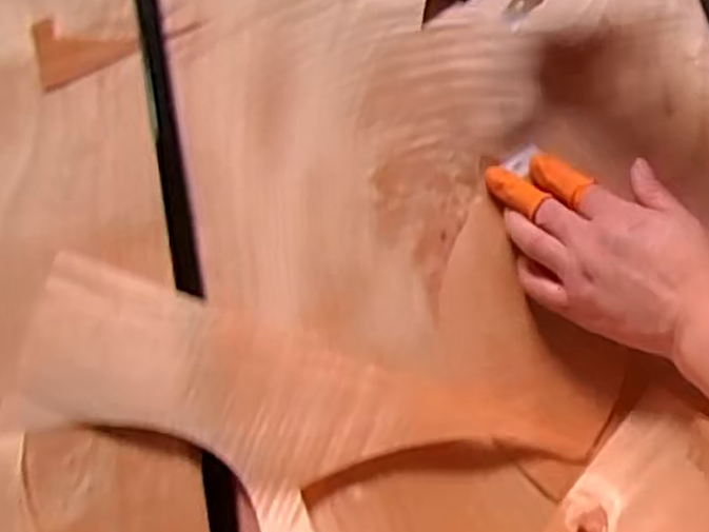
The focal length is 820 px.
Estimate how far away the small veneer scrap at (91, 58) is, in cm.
56.1
